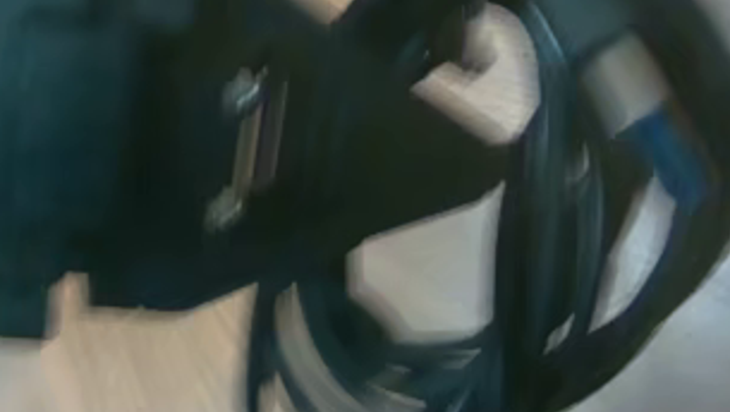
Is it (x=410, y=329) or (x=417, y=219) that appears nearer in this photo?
(x=417, y=219)

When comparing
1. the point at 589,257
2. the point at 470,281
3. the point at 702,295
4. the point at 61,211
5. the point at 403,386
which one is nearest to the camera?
the point at 61,211

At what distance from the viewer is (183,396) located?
37.0 centimetres

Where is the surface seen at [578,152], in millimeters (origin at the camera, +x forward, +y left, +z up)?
(126, -33, 8)

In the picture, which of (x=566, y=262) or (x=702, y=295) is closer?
(x=566, y=262)

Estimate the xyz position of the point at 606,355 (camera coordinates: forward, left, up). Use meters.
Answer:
(0.132, -0.039, -0.024)

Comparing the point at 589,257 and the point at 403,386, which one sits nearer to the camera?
the point at 589,257

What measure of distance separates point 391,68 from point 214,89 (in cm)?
3.9

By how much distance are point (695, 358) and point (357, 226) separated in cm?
11.5

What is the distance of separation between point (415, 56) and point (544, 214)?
45mm

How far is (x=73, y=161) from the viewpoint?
100mm

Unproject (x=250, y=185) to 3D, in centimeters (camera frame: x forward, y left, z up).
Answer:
(13.8, 2.1, 0.4)

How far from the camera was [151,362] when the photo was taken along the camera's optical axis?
401mm

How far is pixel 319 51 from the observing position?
142 millimetres

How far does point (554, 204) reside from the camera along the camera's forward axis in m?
0.127

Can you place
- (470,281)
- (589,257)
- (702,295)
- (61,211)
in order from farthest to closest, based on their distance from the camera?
1. (470,281)
2. (702,295)
3. (589,257)
4. (61,211)

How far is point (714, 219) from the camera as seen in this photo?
0.125 meters

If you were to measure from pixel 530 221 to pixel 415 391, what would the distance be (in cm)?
4.1

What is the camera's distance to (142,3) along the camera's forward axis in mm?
104

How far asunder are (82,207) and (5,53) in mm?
22

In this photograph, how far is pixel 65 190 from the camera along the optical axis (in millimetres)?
100

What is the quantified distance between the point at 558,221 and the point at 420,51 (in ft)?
0.156

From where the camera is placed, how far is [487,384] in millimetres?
133
